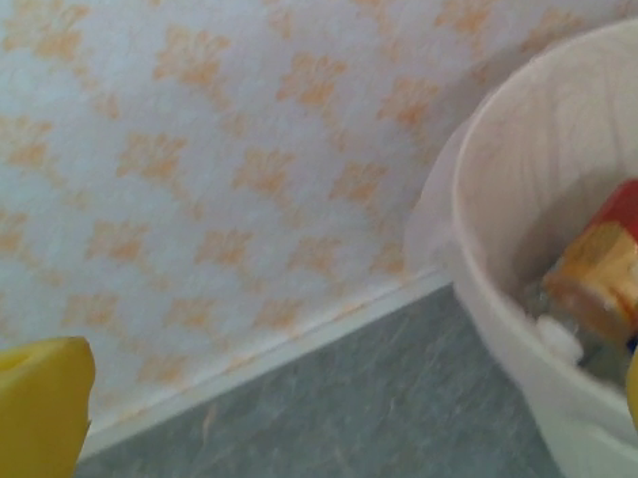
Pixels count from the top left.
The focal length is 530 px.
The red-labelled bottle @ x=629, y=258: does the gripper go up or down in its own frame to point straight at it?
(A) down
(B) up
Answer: A
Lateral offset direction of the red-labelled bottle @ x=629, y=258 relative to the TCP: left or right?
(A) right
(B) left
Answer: A
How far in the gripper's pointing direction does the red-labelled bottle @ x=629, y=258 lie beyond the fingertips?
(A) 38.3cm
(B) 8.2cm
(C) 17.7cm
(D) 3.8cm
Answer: C
